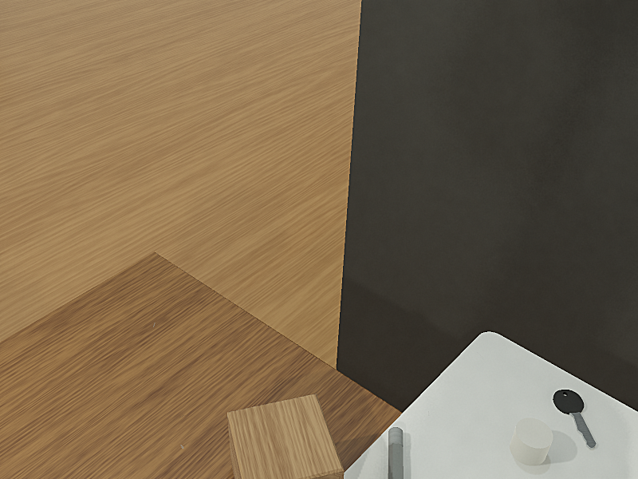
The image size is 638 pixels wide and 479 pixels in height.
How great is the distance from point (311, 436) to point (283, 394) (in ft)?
0.34

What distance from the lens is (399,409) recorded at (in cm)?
108.3

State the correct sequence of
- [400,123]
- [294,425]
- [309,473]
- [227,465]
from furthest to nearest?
[400,123], [227,465], [294,425], [309,473]

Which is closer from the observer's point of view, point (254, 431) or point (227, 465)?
point (254, 431)

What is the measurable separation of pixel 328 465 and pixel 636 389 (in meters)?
0.52

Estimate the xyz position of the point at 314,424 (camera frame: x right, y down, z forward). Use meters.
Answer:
(-0.003, 0.118, 0.423)

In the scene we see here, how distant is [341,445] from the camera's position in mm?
483

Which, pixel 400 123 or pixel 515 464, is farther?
pixel 400 123

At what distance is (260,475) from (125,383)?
0.577 feet

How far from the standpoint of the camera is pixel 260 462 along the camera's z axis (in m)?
0.40

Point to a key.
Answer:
(574,409)

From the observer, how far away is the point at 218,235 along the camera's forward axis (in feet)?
5.78

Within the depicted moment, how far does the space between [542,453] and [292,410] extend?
0.18 meters

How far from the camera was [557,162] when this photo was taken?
0.70 metres

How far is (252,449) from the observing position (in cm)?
40.7

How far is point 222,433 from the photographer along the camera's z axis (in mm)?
487

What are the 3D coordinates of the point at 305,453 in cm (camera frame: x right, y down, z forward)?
(-0.8, 13.1, 40.6)

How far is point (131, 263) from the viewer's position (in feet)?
5.45
